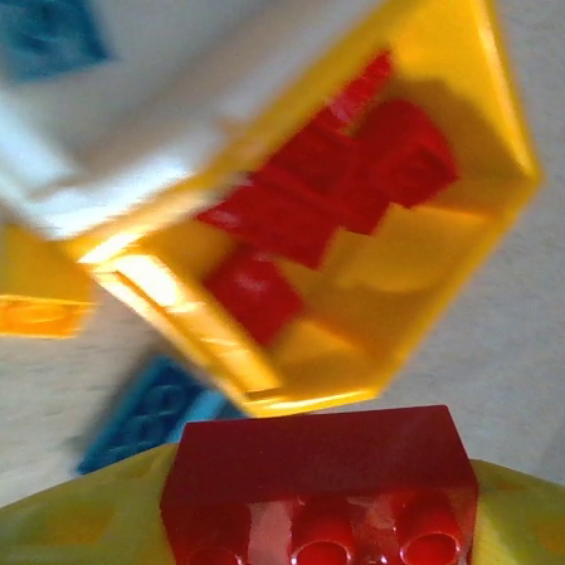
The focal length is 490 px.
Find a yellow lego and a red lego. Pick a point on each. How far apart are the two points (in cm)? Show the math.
Yellow lego: pixel (42, 298), depth: about 16.7 cm
Red lego: pixel (337, 509), depth: about 7.2 cm
Offset across the image: about 10.2 cm
Depth offset = 16.7 - 7.2 = 9.5 cm
Total distance = sqrt(offset across the image^2 + depth offset^2) = sqrt(10.2^2 + 9.5^2) = 13.9 cm
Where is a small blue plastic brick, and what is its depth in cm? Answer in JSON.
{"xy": [49, 38], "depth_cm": 15.6}
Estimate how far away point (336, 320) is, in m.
0.247
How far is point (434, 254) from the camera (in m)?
0.242
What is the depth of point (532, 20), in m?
0.324
